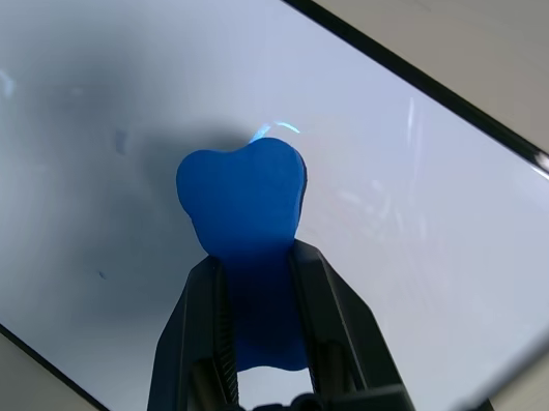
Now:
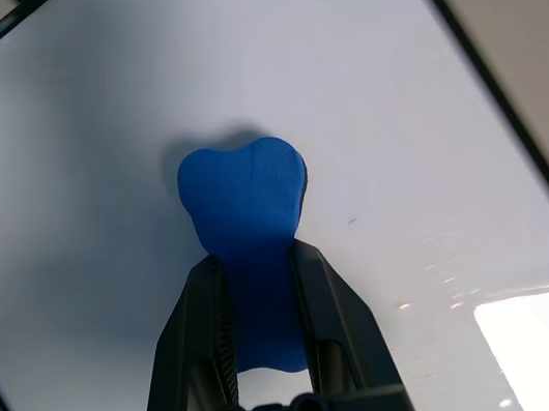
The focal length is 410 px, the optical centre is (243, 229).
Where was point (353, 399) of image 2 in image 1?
on the gripper
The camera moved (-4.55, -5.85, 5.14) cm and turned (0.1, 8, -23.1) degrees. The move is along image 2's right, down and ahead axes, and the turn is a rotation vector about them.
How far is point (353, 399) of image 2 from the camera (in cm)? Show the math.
Match in image 1: it moves with the camera, so can't triangulate
Depth ≈ 7.0 cm
